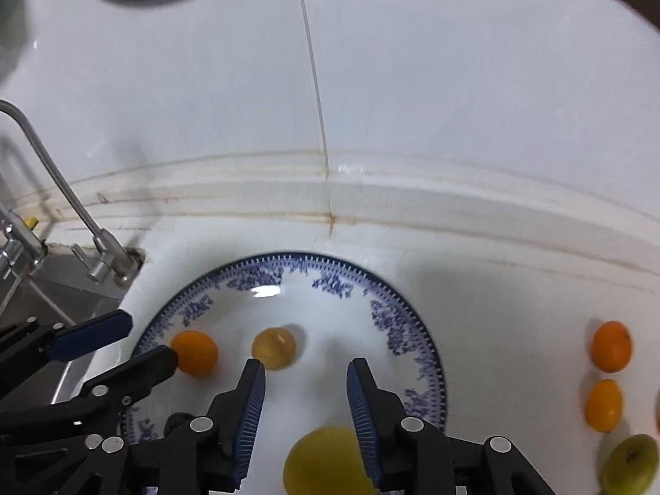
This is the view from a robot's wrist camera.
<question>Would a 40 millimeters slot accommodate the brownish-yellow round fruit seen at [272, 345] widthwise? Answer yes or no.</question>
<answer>yes</answer>
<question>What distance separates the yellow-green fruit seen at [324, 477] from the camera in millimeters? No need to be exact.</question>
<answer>about 116 millimeters</answer>
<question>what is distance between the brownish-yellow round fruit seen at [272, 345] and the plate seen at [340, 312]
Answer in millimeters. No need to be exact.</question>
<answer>about 53 millimeters</answer>
